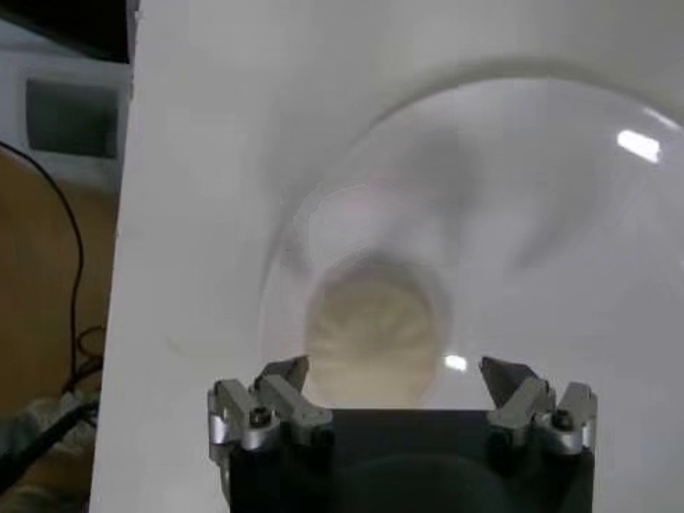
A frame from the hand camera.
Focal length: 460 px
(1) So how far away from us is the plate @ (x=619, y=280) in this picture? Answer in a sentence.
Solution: The distance from the camera to the plate @ (x=619, y=280) comes out to 0.276 m.
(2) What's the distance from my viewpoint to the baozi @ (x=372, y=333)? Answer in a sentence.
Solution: Seen from the camera, the baozi @ (x=372, y=333) lies at a depth of 0.289 m.
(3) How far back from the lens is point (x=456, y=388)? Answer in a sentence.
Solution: Point (x=456, y=388) appears at a camera distance of 0.290 m.
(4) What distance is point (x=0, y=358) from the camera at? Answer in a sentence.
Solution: From the viewpoint of this photo, point (x=0, y=358) is 1.038 m away.
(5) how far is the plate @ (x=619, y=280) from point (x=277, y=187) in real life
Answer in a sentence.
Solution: Point (x=277, y=187) and the plate @ (x=619, y=280) sit about 0.226 m from each other.
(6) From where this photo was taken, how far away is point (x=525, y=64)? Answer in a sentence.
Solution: The camera depth at point (x=525, y=64) is 0.280 m.
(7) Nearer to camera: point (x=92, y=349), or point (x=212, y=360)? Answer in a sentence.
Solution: Measured from the camera, the closer of point (x=92, y=349) and point (x=212, y=360) is point (x=212, y=360).
